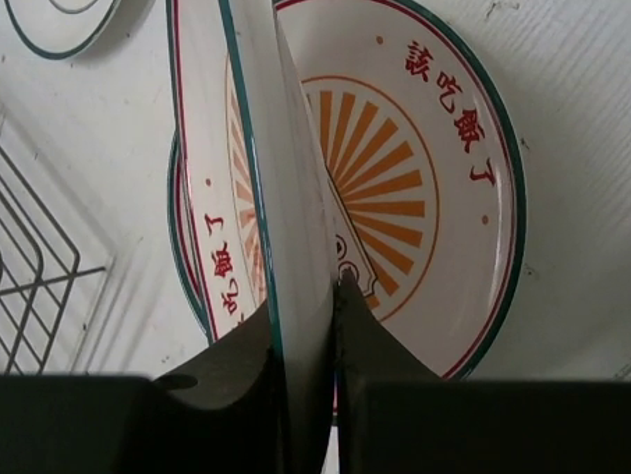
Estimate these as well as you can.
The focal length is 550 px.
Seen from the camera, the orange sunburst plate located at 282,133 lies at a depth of 0.098 m.
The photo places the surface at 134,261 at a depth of 0.370 m.
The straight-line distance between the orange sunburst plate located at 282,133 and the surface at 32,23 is 0.405 m.
